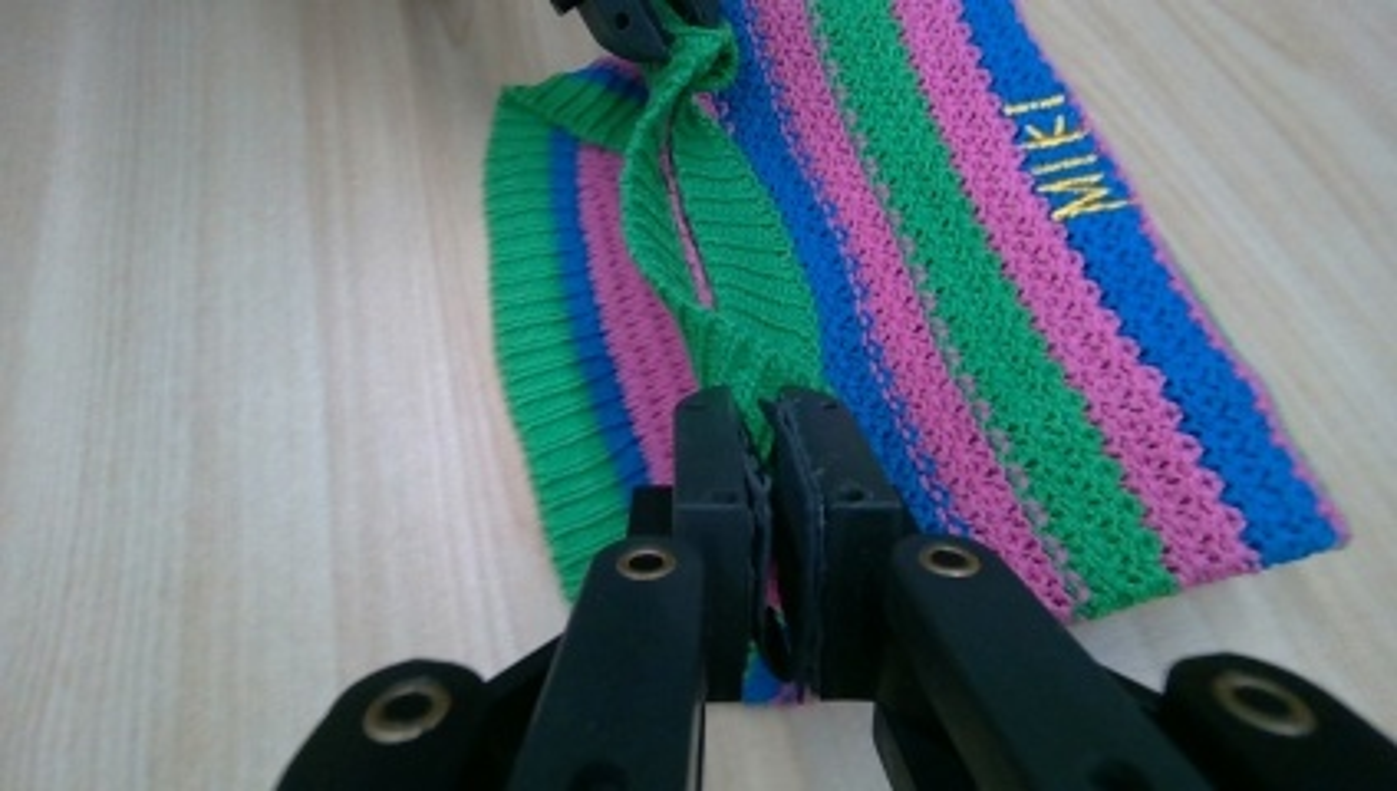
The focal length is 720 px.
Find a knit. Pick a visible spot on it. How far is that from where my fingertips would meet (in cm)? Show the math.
Where the fingertips would meet: pixel (754, 436), depth ≈ 11.2 cm
Knit: pixel (822, 205), depth ≈ 15.6 cm
Ahead = object depth − fingertip depth = 15.6 − 11.2 = 4.4 cm
Right of the fingertips ≈ 1.8 cm
Down from the fingertips ≈ -4.8 cm
Straight-line distance = √(ahead² + right² + down²) = √(4.4² + 1.8² + (-4.8)²) = 6.8 cm
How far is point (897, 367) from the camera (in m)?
0.134
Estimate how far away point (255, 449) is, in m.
0.148
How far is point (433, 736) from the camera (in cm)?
5.4
